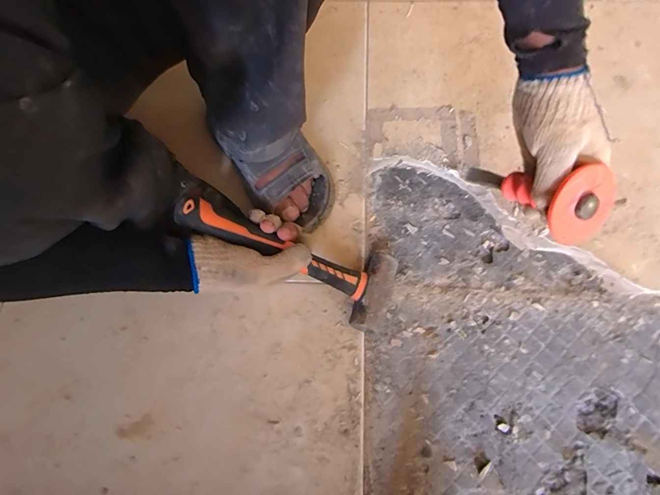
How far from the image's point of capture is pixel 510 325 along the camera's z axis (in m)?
0.492

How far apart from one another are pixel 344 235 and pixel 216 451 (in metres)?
0.322

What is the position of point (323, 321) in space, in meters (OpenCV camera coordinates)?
(-0.008, 0.099, 0.490)

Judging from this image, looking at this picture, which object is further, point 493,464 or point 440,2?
point 440,2

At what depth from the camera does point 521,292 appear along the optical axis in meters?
0.506

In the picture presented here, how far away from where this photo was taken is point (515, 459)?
1.473 ft

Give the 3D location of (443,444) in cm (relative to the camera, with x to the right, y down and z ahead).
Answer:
(14.1, 24.6, 45.5)

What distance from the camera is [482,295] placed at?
0.504m

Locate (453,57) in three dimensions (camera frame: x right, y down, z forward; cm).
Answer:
(20.3, -31.2, 60.0)

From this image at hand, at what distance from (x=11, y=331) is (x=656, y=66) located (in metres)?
1.043

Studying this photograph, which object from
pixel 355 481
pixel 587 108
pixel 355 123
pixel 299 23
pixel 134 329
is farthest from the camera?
pixel 355 123

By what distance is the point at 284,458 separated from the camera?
44.8cm

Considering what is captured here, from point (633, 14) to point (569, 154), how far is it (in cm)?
50.2

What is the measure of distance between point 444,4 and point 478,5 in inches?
2.29

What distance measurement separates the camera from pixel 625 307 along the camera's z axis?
50.0 centimetres

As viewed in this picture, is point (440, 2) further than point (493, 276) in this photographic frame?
Yes

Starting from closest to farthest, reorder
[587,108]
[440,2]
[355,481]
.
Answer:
1. [587,108]
2. [355,481]
3. [440,2]

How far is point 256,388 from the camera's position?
18.21 inches

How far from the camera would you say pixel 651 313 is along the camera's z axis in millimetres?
496

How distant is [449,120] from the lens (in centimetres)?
56.7

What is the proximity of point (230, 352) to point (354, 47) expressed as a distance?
1.701 ft

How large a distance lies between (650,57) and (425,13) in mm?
369
